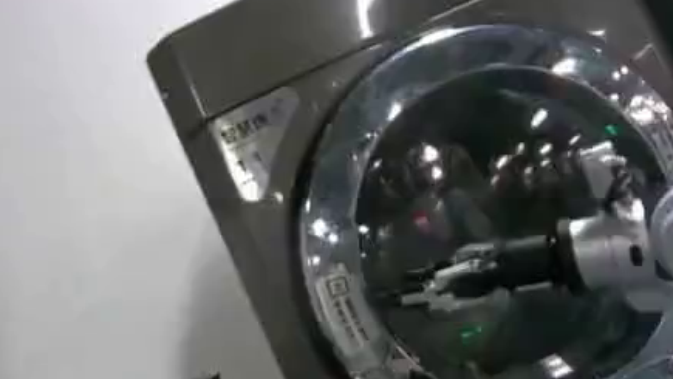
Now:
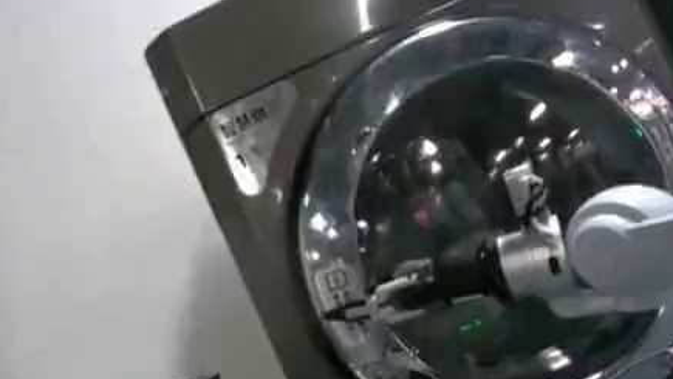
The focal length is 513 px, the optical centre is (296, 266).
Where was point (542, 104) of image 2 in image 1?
[543, 111]
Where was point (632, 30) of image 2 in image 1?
[632, 37]
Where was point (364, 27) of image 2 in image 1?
[365, 33]
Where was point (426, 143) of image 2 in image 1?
[427, 149]
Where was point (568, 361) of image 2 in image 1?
[569, 369]
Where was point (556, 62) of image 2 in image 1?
[557, 69]
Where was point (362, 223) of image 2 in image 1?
[364, 229]
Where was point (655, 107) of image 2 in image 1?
[656, 113]
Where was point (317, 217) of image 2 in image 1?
[319, 223]
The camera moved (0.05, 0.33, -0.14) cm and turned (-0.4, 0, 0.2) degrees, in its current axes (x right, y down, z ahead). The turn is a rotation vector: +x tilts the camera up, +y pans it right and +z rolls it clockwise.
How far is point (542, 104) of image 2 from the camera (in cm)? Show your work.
Same point in image 1: (543, 111)
Lens distortion: small
With the camera's turn undone = (543, 111) rotated by (0.4, 0, -0.2) degrees = (543, 106)
Parallax in y = 106 − 104 = 2 px, too small to triangulate
Depth by eye ≈ 69.6 cm
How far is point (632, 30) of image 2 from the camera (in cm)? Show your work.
Same point in image 1: (632, 37)
Lens distortion: small
With the camera's turn undone = (632, 37) rotated by (0.4, 0, -0.2) degrees = (632, 32)
Parallax in y = 32 − 30 = 2 px, too small to triangulate
Depth by eye ≈ 72.6 cm
